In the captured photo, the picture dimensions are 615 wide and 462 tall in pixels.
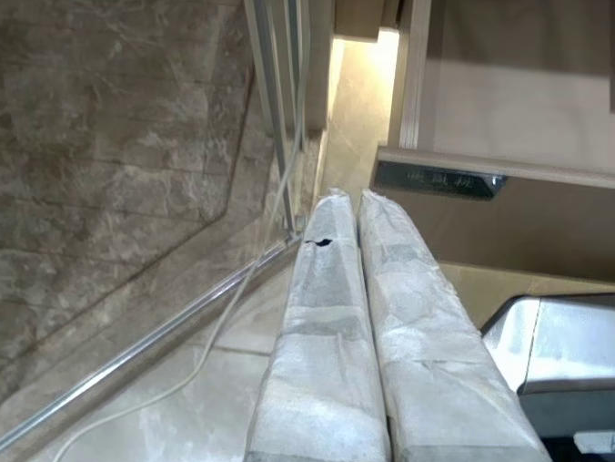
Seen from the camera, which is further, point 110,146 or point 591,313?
point 110,146

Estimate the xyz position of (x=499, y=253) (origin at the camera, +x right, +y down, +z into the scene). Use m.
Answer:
(0.197, 0.024, 0.608)

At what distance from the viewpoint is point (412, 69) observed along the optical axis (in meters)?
0.55

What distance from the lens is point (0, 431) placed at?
2.553ft

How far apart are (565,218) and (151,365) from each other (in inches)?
22.97

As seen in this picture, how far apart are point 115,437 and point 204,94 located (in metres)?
0.54

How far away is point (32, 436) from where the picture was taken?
2.560ft

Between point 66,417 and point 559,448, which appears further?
point 66,417

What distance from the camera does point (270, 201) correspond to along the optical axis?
2.538 ft

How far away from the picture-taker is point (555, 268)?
63.9 cm

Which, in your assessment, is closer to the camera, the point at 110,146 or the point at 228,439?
the point at 228,439

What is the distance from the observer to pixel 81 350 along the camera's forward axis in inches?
31.88

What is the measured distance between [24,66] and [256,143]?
41.9 centimetres

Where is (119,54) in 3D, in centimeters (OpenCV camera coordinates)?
(-31.5, -29.3, 97.1)

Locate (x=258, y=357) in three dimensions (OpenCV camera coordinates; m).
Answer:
(-0.072, 0.182, 0.836)

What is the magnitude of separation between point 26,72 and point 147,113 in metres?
0.22

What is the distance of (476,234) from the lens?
0.56 metres

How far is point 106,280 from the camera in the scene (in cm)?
84.1

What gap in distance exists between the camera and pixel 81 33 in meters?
0.98

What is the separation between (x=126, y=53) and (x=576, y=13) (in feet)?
2.23

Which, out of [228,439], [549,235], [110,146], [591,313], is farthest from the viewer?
[110,146]

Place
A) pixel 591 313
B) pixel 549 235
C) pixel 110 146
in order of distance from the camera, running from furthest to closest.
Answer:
pixel 110 146 → pixel 591 313 → pixel 549 235

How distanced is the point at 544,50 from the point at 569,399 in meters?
0.40
